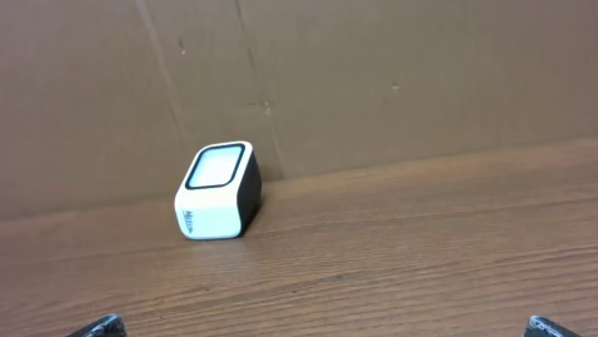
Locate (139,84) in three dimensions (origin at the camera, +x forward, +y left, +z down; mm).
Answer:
(644, 244, -128)

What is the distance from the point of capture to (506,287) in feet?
1.096

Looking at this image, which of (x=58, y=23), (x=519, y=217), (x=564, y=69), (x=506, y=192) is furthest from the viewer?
(x=58, y=23)

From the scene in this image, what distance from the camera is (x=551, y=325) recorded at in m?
0.081

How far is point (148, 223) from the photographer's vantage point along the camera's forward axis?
0.624 m

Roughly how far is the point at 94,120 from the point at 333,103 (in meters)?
0.392

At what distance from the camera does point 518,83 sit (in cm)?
54.5

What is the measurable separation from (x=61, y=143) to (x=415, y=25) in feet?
1.969

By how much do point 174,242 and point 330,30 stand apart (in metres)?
0.356

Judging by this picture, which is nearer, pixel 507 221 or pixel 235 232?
pixel 507 221

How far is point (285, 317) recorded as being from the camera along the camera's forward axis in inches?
14.45

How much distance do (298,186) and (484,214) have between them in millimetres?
278

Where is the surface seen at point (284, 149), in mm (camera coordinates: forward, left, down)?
(643, 21, -29)

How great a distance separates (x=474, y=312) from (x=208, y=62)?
1.593 ft

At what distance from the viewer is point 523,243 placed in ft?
1.245

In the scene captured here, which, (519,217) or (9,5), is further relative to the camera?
(9,5)

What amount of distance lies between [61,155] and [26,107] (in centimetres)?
9.2

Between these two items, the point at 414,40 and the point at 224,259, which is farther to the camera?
the point at 414,40

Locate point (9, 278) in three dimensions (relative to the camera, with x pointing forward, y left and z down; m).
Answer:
(0.566, 0.395, 0.151)

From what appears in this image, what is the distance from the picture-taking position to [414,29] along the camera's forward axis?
0.543m

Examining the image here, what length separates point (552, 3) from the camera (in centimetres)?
50.2

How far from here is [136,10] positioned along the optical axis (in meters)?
0.600

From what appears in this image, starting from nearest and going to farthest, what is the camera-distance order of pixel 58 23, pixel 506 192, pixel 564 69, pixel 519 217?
pixel 519 217
pixel 506 192
pixel 564 69
pixel 58 23
